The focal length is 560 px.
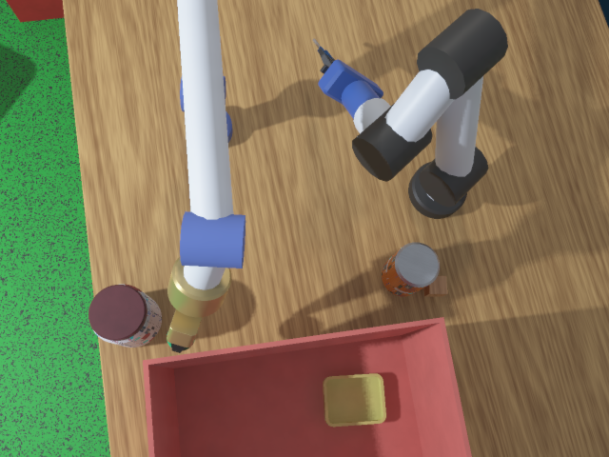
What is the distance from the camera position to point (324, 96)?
1.072 m

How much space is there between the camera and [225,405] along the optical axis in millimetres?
908

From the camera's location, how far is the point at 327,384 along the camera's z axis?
36.44 inches

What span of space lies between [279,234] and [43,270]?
1038 millimetres

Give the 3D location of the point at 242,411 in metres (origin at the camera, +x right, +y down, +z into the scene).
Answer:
(-0.101, 0.298, 0.907)

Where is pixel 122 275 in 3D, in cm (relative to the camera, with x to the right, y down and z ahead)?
(-30.9, 8.0, 95.3)

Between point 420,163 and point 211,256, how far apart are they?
1.894 feet

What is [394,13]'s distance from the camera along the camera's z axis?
1.135 meters

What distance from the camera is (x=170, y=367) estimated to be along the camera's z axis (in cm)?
88.6

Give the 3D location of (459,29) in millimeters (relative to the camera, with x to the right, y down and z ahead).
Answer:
(193, -247, 686)

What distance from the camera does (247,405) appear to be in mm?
910

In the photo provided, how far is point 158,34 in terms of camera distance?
107.9 centimetres

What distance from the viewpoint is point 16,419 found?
5.222 ft

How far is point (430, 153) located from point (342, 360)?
42.4 centimetres

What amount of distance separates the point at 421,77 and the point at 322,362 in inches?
19.26

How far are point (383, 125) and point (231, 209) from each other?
0.890 feet

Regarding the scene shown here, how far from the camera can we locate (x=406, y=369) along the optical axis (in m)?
0.945
